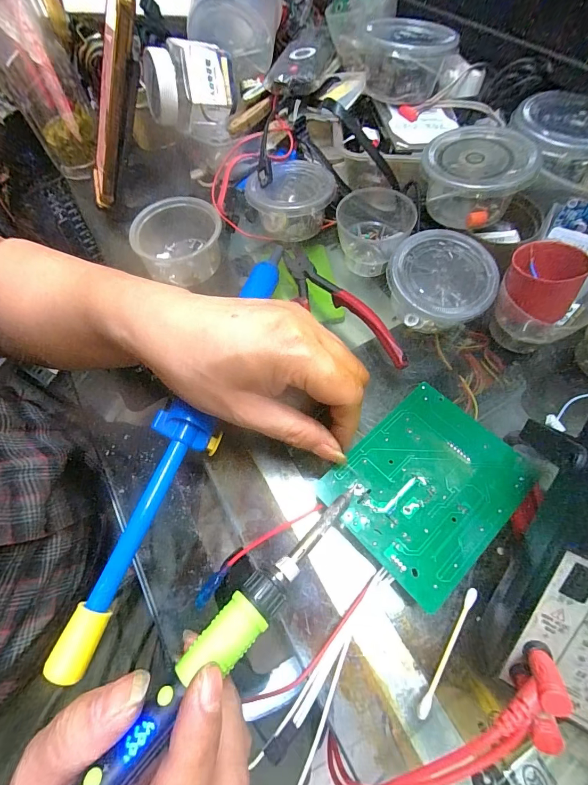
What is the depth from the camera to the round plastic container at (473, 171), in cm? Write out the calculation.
Edges: (421, 164), (541, 164)
Actual size across the line of sight ~ 9.3 cm
Size in the image = 541 - 421 = 120 px
Focal length ~ 360 px
Distance = focal length * actual size / size in the image = 360 * 9.3 / 120 = 27.9 cm
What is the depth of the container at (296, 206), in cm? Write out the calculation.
Edges: (244, 196), (336, 196)
Actual size across the line of sight ~ 8.6 cm
Size in the image = 336 - 244 = 92 px
Distance = focal length * actual size / size in the image = 360 * 8.6 / 92 = 33.7 cm
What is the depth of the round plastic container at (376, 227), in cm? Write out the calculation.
Edges: (376, 186), (376, 277)
Actual size across the line of sight ~ 8.0 cm
Size in the image = 277 - 186 = 91 px
Distance = focal length * actual size / size in the image = 360 * 8.0 / 91 = 31.6 cm
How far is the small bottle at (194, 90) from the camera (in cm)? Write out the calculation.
Edges: (198, 41), (198, 140)
Actual size across the line of sight ~ 9.0 cm
Size in the image = 140 - 41 = 99 px
Distance = focal length * actual size / size in the image = 360 * 9.0 / 99 = 32.7 cm
